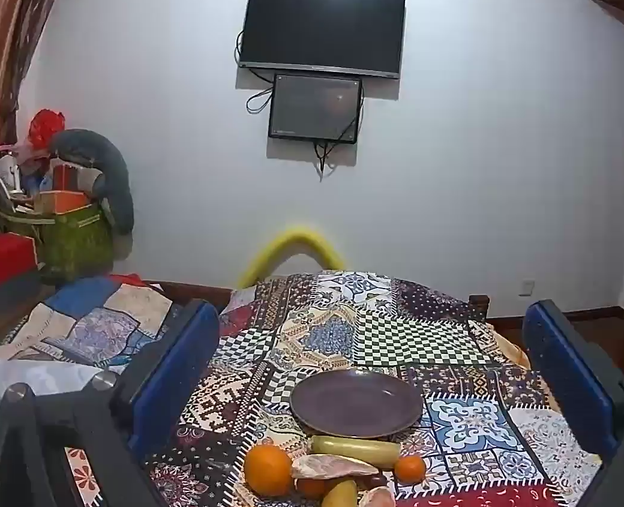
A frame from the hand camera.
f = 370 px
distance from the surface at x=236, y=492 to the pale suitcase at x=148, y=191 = not in view
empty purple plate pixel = x=357, y=402
